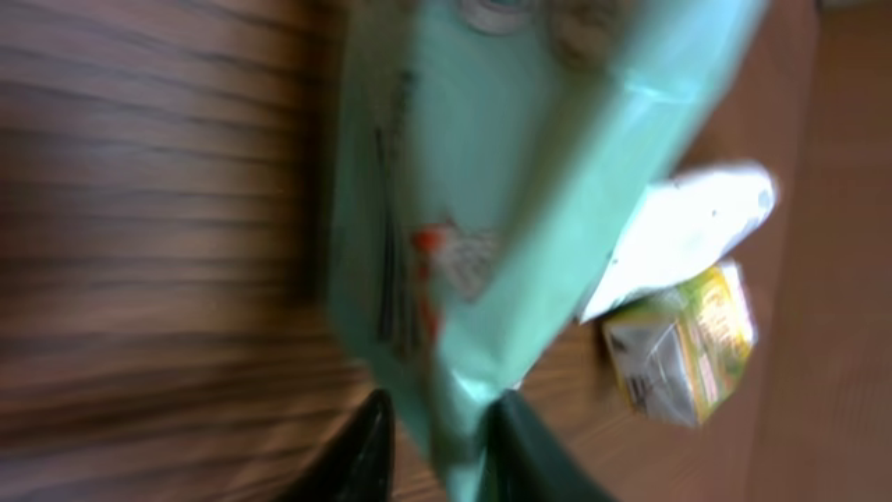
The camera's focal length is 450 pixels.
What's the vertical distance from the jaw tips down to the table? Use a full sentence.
To bring its tips level with the table, the hand must descend 0.050 m.
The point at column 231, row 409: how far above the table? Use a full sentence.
Measured up from the table, the point at column 231, row 409 is at 0.000 m.
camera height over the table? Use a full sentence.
The lens's height over the table is 0.115 m.
